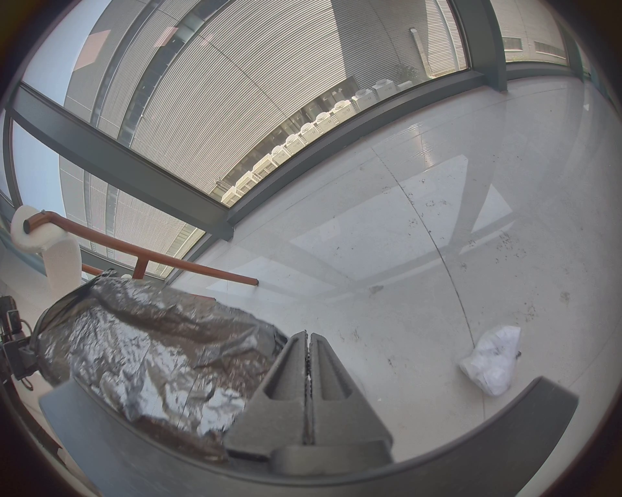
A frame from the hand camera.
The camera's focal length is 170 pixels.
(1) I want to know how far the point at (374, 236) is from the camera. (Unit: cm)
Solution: around 41.1 cm
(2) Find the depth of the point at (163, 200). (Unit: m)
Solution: around 0.571 m
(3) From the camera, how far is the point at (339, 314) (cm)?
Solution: around 39.3 cm
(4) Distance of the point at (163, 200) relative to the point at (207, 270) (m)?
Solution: around 0.456 m
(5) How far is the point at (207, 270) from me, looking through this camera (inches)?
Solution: around 17.9 in
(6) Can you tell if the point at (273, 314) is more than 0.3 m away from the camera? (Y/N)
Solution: Y
